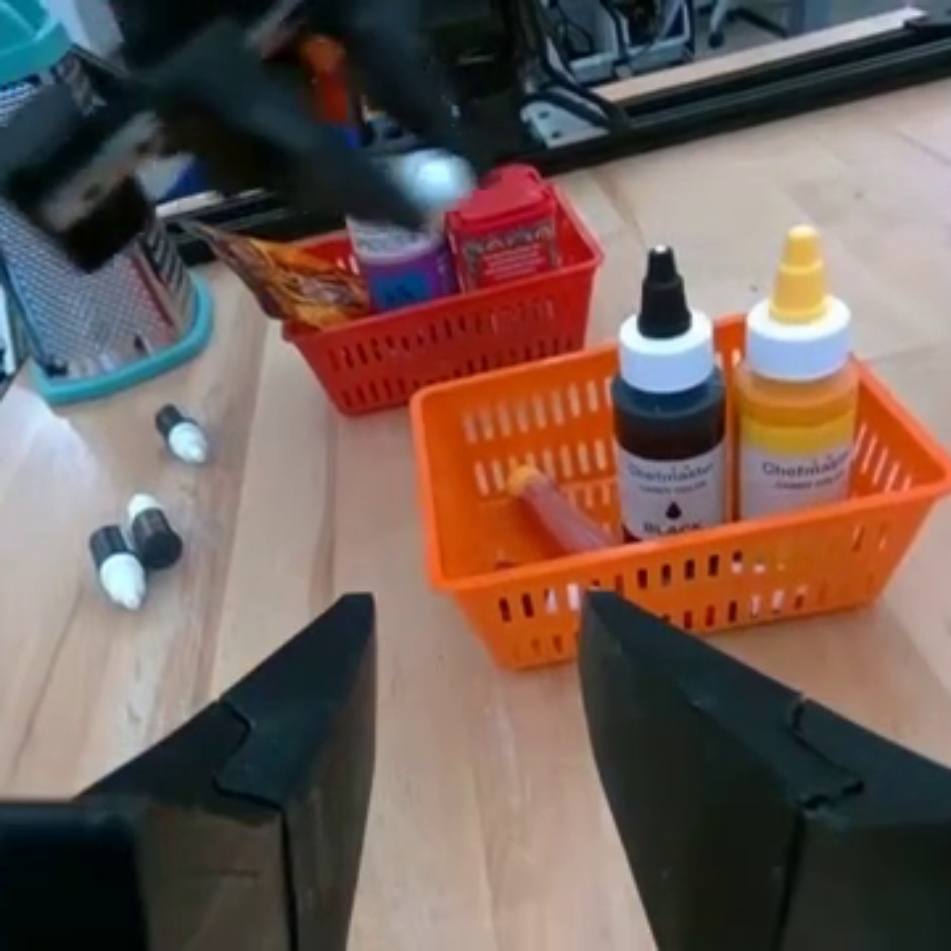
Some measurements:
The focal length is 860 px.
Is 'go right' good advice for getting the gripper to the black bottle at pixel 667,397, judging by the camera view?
Yes.
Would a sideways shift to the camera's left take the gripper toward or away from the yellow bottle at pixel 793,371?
Away from.
